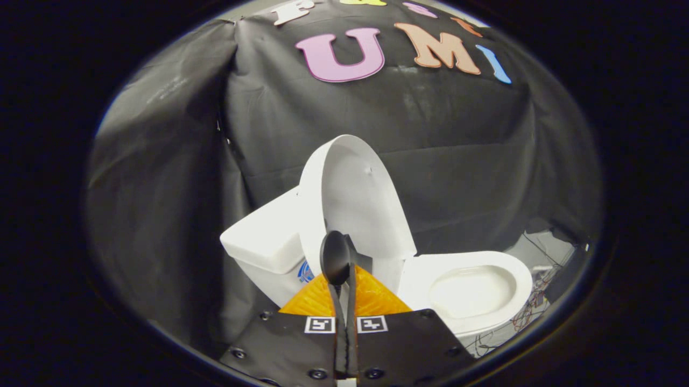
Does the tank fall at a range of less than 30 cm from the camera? Yes
